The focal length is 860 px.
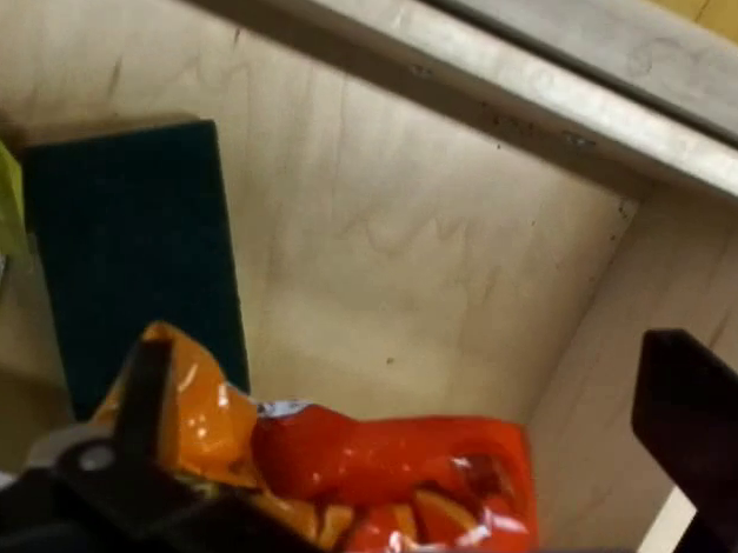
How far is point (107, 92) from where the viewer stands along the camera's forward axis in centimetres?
30.3

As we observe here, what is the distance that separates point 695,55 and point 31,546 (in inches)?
8.21

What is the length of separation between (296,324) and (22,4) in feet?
0.52

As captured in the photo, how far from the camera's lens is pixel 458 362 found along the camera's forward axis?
371 mm

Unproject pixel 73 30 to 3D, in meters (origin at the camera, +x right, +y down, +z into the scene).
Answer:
(-0.105, -0.088, 0.294)

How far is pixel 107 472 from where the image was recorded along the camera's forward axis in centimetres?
10.4

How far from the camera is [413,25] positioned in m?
0.23

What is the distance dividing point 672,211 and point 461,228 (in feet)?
0.26

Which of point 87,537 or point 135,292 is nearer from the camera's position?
point 87,537

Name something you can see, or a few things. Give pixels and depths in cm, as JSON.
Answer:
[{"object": "dark green sponge", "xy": [132, 225], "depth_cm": 29.8}]

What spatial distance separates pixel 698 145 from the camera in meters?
0.26

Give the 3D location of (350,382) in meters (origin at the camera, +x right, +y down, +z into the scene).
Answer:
(-0.009, 0.044, 0.361)

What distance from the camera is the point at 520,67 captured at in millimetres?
238

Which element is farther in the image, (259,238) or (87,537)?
(259,238)

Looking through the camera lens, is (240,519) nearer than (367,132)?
Yes

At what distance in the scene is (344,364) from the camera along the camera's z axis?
1.174 ft

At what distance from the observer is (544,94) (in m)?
0.24

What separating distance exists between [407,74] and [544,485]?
0.17m
